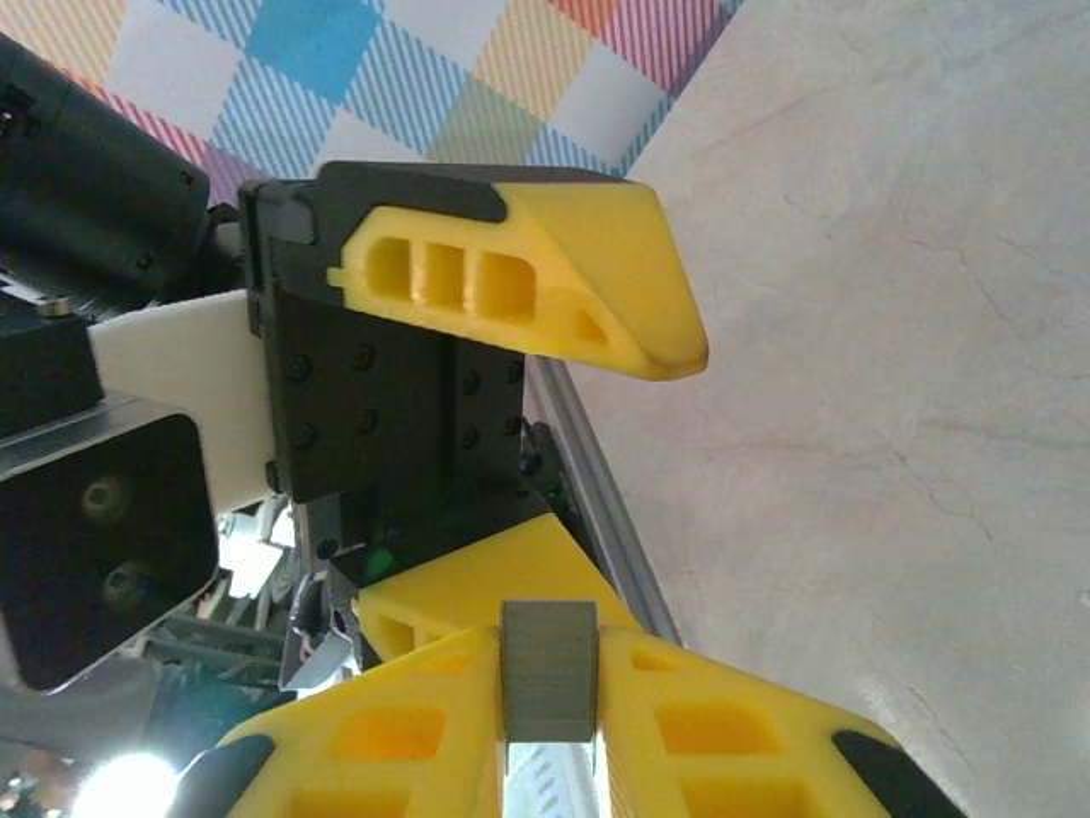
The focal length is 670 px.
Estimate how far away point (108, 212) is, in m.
0.173
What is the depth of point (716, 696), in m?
0.070
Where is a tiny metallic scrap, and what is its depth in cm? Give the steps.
Location: (547, 638)
Endpoints: (549, 602), (549, 740)
Size in pixels = 740 − 602 = 138 px
Physical size ≈ 1.9 cm
Depth = focal length × physical size / size in pixels = 670 × 1.9 / 138 = 9.2 cm
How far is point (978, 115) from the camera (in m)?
0.328
